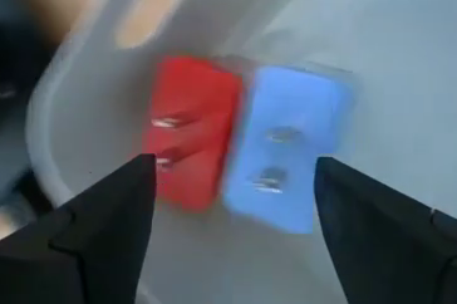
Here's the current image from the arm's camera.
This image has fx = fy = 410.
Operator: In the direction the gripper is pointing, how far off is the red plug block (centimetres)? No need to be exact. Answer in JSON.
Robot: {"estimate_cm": 3}
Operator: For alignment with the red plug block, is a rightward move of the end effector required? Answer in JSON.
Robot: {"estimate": false}
